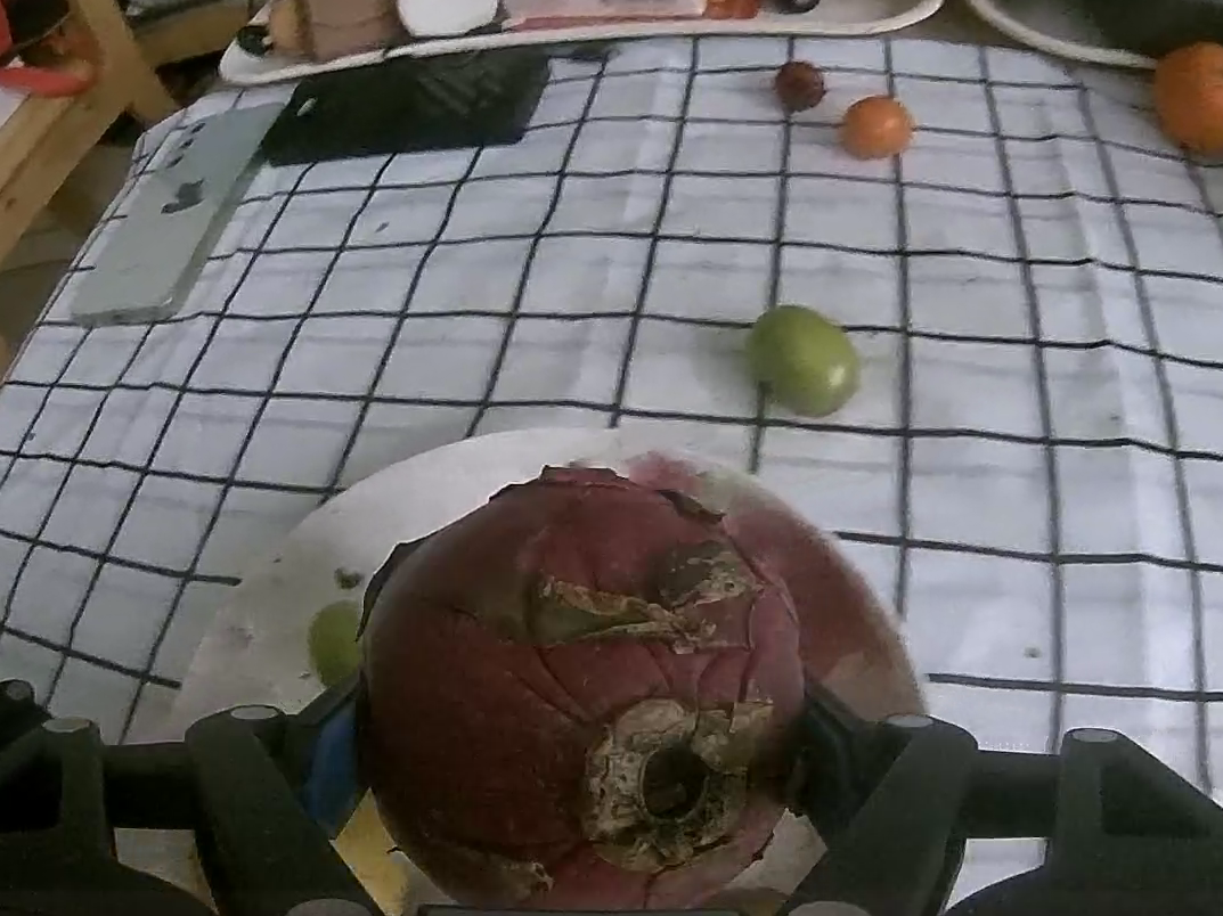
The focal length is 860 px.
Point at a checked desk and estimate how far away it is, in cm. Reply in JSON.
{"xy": [1050, 364], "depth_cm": 24.7}
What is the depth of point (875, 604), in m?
0.189
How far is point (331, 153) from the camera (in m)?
0.386
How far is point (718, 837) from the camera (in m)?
0.098
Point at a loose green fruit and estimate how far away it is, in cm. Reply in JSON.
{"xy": [805, 360], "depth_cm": 24.4}
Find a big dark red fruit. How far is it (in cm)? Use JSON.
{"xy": [583, 683], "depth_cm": 9.3}
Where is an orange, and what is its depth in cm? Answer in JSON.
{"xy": [1206, 96], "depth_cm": 25.5}
